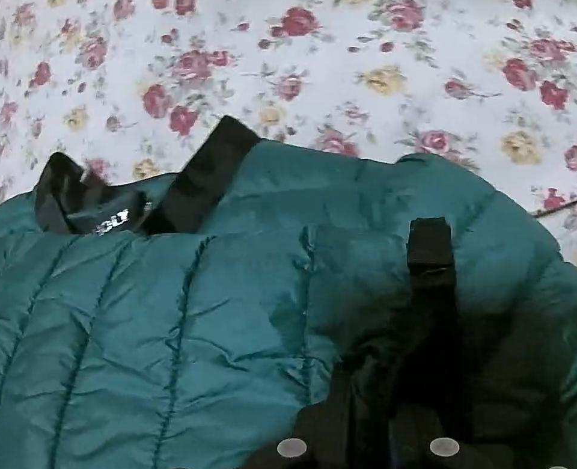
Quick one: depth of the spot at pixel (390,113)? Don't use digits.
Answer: Twenty-two centimetres.
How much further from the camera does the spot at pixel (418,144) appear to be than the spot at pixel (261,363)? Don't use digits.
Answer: Nine centimetres.
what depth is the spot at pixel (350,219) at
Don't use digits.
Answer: Sixteen centimetres.
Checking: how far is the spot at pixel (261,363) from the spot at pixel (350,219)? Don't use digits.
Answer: Eight centimetres.
